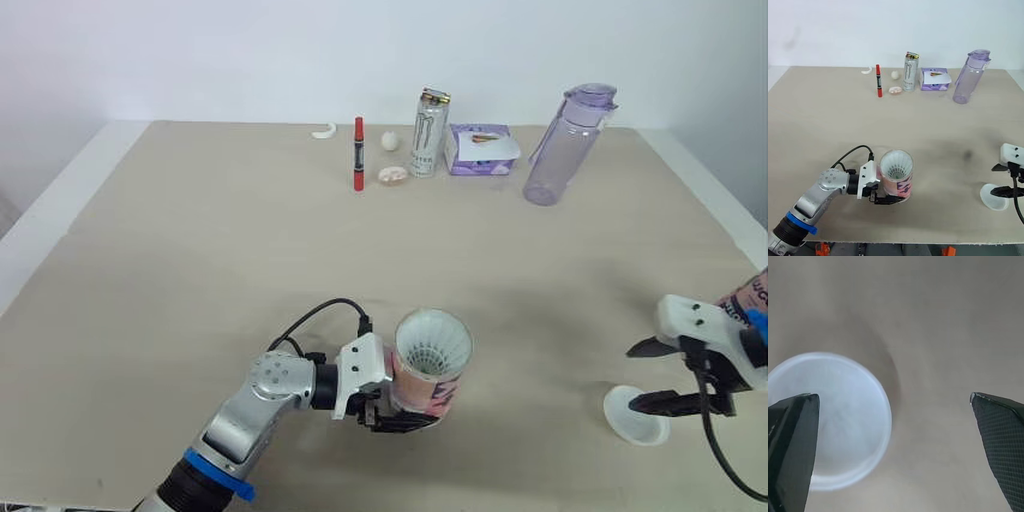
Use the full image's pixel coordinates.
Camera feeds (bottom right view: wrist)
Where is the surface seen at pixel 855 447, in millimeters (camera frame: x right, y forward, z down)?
(-21, 121, 32)

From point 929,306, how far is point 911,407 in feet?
0.176

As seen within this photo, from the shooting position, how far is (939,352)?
0.416 ft

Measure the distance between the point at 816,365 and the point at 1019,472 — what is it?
91mm

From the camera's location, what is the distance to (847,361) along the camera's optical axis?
116 mm

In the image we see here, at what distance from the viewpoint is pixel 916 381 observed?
0.128 m

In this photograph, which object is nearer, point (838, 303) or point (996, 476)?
point (996, 476)

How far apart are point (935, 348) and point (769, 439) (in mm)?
92

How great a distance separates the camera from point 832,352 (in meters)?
0.125

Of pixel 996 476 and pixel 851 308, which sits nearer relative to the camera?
pixel 996 476

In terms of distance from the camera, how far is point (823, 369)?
0.370 ft

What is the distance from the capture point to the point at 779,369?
10.9 centimetres

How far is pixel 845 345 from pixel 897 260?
0.170 ft

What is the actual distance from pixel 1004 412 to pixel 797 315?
0.352 feet

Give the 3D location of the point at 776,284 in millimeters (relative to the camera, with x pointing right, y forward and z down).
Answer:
(-64, 120, -54)

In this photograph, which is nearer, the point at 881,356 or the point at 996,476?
the point at 996,476

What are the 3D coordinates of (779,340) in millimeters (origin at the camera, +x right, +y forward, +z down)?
(-63, 123, -24)

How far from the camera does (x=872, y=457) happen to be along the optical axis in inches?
4.81

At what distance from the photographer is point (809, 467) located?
0.267 feet

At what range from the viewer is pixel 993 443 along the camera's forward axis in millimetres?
89

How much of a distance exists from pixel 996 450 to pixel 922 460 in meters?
0.051
